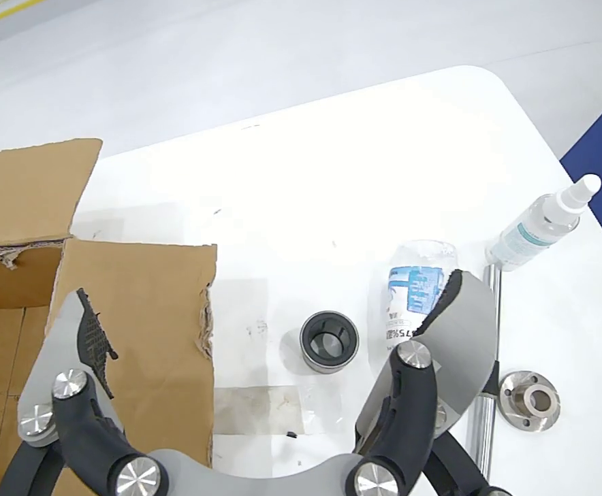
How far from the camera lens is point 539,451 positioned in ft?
0.994

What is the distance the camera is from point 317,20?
1635mm

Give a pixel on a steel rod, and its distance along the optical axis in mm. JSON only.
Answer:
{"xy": [480, 431], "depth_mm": 305}

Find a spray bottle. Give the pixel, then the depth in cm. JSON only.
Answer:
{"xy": [538, 230], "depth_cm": 30.8}

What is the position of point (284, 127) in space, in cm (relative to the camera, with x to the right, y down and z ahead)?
(-2.9, -17.5, 49.3)

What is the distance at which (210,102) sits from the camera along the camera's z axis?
57.27 inches

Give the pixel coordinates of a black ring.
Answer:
(329, 341)

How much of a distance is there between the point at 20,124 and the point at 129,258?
6.191 ft

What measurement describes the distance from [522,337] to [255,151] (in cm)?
40.4

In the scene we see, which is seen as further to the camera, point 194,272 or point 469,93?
point 469,93

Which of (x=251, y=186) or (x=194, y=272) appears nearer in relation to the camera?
(x=194, y=272)

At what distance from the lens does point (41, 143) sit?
4.732ft

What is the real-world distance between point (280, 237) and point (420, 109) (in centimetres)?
28.5

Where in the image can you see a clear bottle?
[415, 284]

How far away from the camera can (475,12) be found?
1.585 meters

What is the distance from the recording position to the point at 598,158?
2.225 ft

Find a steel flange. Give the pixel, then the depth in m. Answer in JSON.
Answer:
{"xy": [527, 403], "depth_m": 0.302}

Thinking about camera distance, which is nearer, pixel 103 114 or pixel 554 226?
pixel 554 226

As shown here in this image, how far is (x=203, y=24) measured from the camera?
5.544 ft

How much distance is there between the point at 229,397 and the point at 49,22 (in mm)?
2615

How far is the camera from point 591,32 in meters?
1.503

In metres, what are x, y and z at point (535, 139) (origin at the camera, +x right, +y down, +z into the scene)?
(0.317, -0.145, 0.458)
